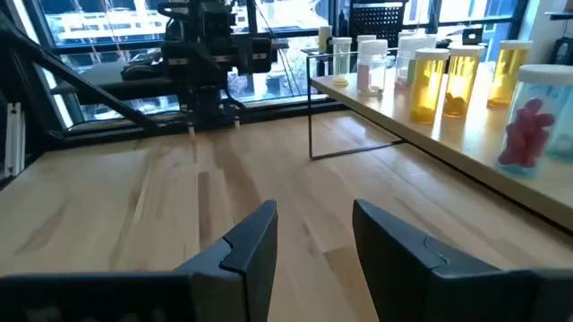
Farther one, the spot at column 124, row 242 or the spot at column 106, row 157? The spot at column 106, row 157
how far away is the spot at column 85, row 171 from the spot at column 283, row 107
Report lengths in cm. 46.3 centimeters
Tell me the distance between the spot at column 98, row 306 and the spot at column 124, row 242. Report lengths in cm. 37.0 centimeters
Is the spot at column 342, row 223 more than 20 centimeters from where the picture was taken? Yes
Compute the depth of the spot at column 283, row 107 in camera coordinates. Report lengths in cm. 77.6 centimeters
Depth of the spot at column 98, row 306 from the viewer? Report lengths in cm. 3.6 centimeters
